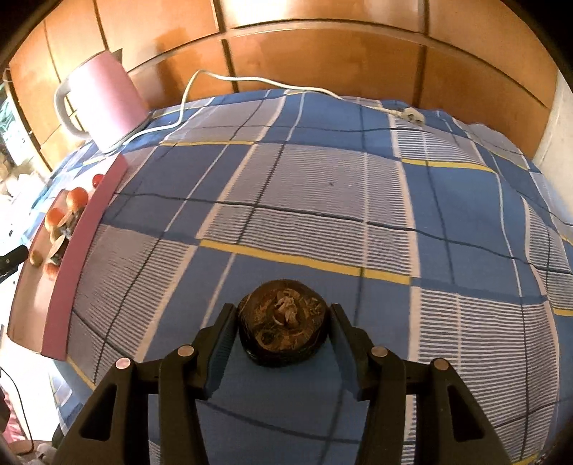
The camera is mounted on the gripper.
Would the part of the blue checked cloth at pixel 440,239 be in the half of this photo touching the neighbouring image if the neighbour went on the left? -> no
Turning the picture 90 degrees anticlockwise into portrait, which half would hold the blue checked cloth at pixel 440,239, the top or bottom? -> top
